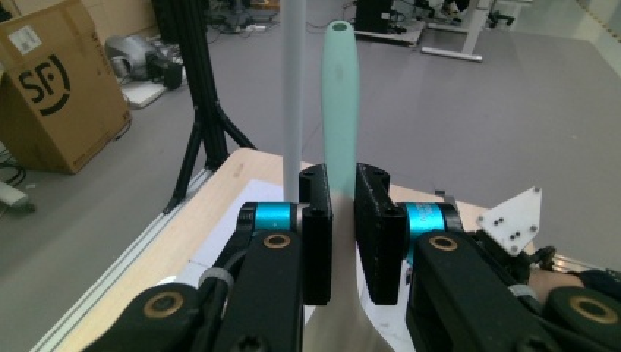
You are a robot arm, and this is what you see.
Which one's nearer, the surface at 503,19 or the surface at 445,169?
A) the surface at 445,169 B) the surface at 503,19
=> A
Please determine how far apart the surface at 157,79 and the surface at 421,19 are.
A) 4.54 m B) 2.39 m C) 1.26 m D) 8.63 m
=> B
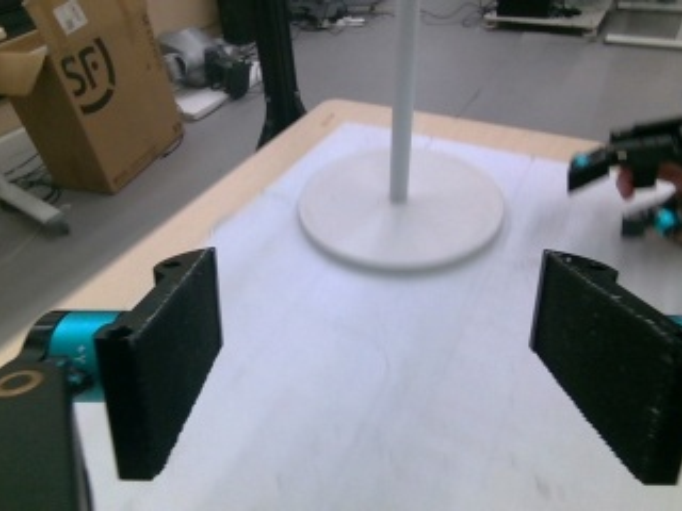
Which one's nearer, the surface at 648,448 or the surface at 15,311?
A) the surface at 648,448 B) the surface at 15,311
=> A
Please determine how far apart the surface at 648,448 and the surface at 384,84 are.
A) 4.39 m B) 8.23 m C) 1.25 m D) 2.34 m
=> D
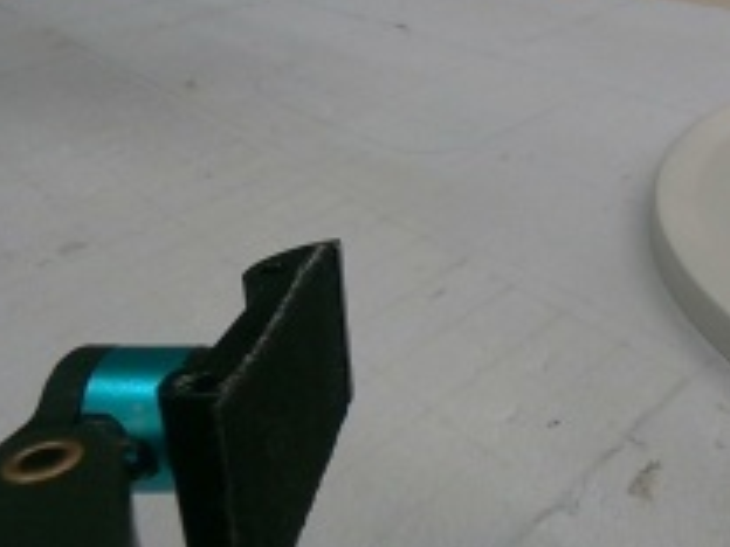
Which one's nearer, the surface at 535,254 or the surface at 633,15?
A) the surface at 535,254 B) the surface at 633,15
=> A
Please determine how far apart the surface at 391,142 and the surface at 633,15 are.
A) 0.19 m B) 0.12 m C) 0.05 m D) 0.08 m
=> A
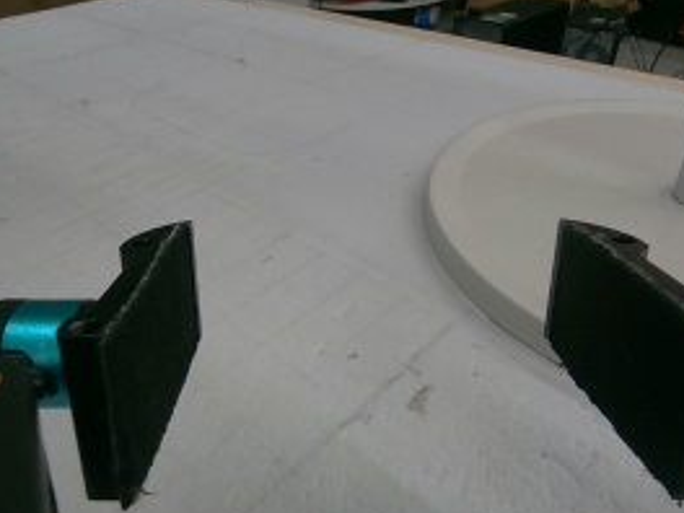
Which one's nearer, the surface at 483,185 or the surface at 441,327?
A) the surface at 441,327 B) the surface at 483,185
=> A
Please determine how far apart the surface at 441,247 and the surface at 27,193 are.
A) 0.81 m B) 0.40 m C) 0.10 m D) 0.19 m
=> D
